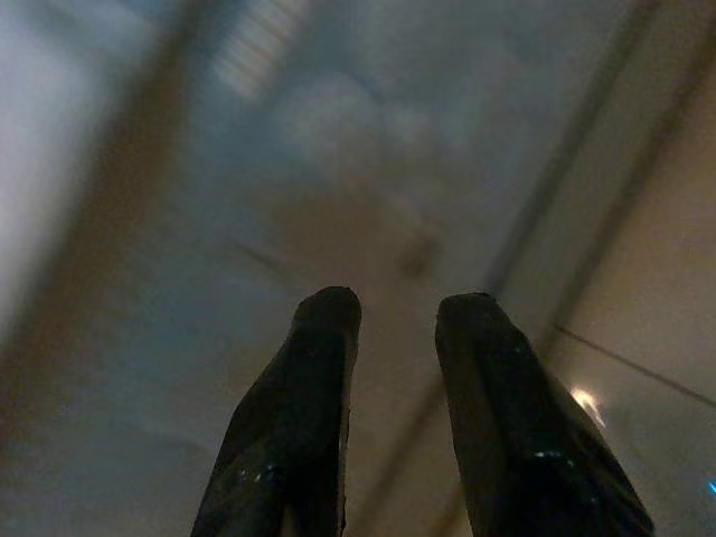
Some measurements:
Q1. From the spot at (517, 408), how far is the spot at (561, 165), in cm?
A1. 25.5 centimeters

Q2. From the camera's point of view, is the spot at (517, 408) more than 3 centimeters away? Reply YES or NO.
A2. YES

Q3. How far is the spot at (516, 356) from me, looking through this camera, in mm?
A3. 70 millimeters

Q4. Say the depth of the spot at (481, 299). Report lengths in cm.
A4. 9.3 centimeters

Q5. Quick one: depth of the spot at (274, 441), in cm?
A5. 6.0 centimeters

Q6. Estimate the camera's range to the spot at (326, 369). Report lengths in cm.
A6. 6.9 centimeters

